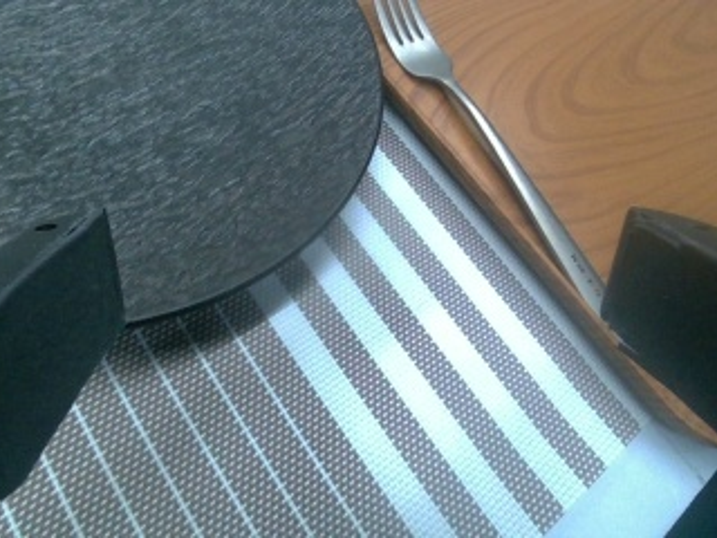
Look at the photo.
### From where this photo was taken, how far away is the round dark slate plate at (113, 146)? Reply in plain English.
From where the picture was taken, the round dark slate plate at (113, 146) is about 167 millimetres away.

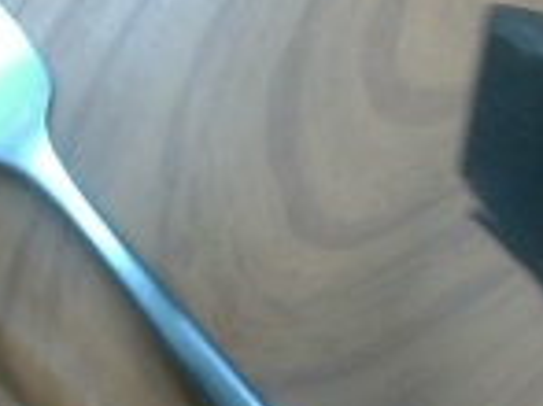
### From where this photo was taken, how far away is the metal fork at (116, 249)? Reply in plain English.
From where the picture was taken, the metal fork at (116, 249) is about 130 millimetres away.

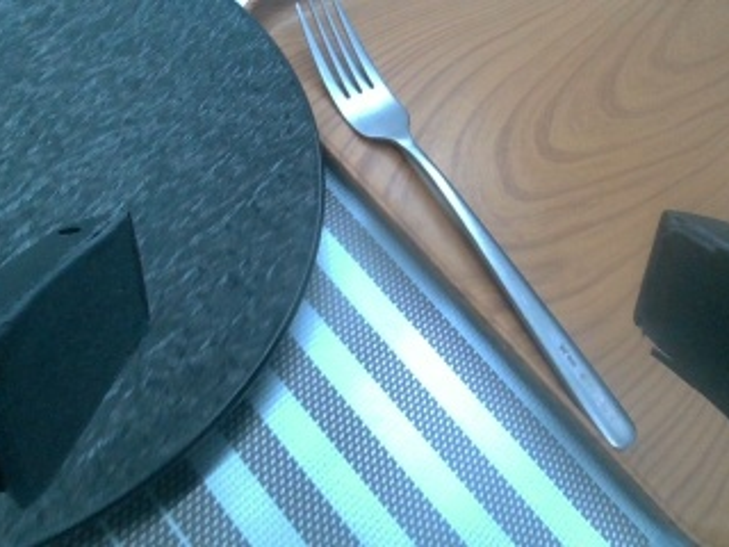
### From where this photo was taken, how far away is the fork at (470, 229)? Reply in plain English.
From where the picture was taken, the fork at (470, 229) is about 176 millimetres away.

